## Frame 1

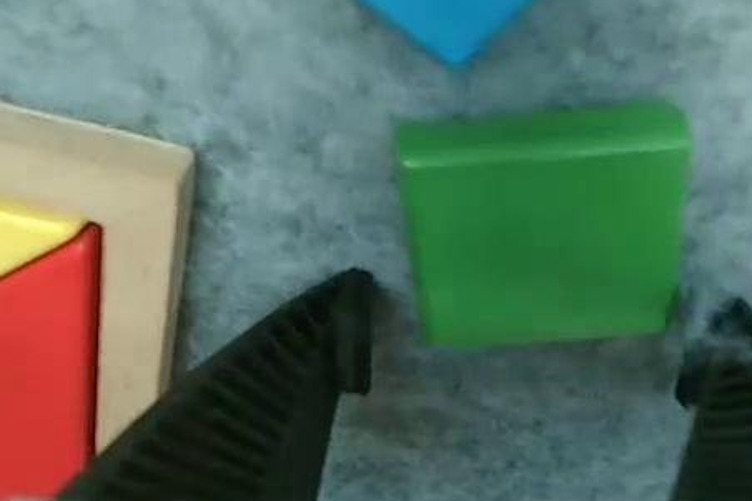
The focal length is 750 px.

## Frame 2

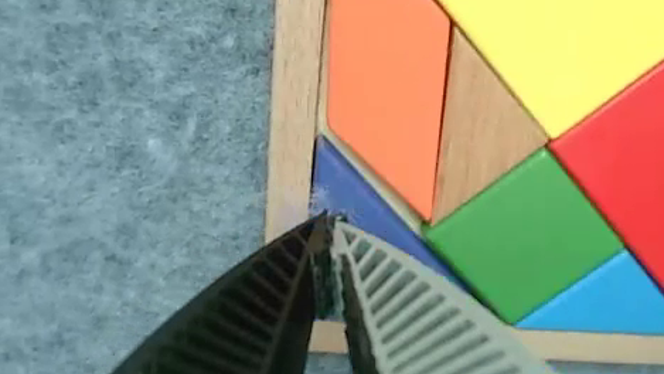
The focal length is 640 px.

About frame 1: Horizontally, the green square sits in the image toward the right.
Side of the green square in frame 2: right.
